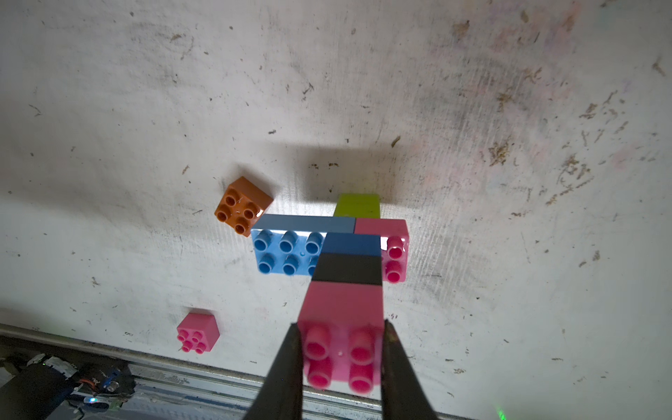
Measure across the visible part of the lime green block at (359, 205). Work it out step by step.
True span ≈ 3.2 cm
Opposite edges: (336, 205), (379, 206)
Apparent span = √((379 − 336)² + (206 − 205)²) = 43 px
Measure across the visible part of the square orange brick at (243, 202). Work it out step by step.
True span ≈ 3.6 cm
Opposite edges: (228, 225), (255, 186)
Apparent span = √((255 − 228)² + (225 − 186)²) = 47 px
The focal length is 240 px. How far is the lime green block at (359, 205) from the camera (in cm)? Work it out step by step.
Depth = focal length × true span / apparent span = 240 × 3.2 / 43 = 17.9 cm
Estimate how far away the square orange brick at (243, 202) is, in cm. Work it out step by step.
Depth = focal length × true span / apparent span = 240 × 3.6 / 47 = 18.4 cm
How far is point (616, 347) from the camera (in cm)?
22.1
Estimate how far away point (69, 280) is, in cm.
25.4
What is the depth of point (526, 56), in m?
0.144
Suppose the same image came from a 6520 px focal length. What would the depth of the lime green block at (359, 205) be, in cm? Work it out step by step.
Depth = focal length × true span / apparent span = 6520 × 3.2 / 43 = 485.2 cm
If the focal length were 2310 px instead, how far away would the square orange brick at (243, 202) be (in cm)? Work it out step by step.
Depth = focal length × true span / apparent span = 2310 × 3.6 / 47 = 176.9 cm
